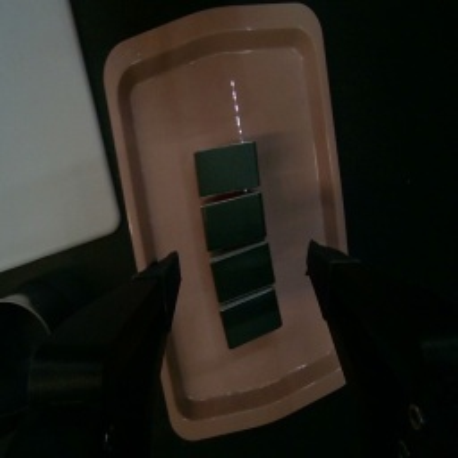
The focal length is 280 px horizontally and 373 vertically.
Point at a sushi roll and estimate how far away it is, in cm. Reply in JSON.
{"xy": [237, 242], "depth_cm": 17.6}
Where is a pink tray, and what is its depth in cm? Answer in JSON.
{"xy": [215, 92], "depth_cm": 20.2}
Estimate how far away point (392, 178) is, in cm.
22.8
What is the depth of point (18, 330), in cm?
19.3
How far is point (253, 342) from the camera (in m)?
0.222
